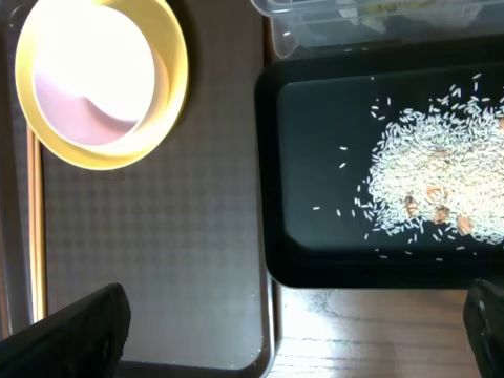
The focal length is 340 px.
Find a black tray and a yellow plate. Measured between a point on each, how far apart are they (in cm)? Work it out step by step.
Black tray: pixel (317, 93), depth ≈ 30.5 cm
Yellow plate: pixel (161, 17), depth ≈ 31.1 cm
Difference across the image ≈ 16.1 cm
Depth difference = 31.1 - 30.5 = 0.6 cm
Total distance = sqrt(difference across the image^2 + depth difference^2) = sqrt(16.1^2 + 0.6^2) = 16.1 cm
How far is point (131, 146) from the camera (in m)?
0.333
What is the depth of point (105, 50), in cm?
32.9
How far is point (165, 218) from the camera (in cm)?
34.2
